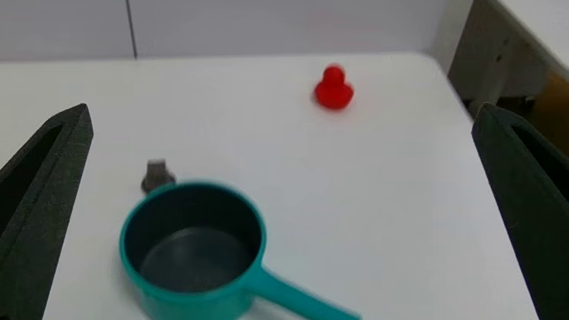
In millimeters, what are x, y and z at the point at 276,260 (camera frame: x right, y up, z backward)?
(-8, -89, -448)

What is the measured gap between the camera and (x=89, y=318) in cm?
39.6

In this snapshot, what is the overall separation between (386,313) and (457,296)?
65 mm

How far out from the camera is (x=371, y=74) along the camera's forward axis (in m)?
0.662

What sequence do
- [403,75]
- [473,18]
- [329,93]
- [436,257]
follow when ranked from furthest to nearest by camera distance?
[473,18] > [403,75] > [329,93] > [436,257]

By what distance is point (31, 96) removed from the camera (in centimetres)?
58.9

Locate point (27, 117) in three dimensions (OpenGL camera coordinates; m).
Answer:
(-0.303, 0.050, -0.561)

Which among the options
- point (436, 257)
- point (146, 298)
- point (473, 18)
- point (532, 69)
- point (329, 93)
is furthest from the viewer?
point (532, 69)

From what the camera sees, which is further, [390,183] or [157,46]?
[157,46]

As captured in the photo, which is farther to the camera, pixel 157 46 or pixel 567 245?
pixel 157 46

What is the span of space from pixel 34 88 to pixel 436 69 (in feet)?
1.705

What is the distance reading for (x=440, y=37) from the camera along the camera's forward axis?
0.707 m

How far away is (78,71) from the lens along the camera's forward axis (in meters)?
0.630

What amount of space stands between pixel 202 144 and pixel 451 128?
287 mm

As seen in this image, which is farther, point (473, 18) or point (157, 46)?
point (473, 18)

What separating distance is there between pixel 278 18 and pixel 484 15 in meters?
0.574

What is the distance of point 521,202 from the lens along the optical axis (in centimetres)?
10.1

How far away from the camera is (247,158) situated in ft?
1.764

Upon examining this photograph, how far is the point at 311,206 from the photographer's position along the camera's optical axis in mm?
496

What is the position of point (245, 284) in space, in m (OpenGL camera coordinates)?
(-0.029, -0.088, -0.358)

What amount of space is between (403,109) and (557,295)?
1.764 ft

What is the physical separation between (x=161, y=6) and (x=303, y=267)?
0.367 meters

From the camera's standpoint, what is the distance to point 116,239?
0.452 metres
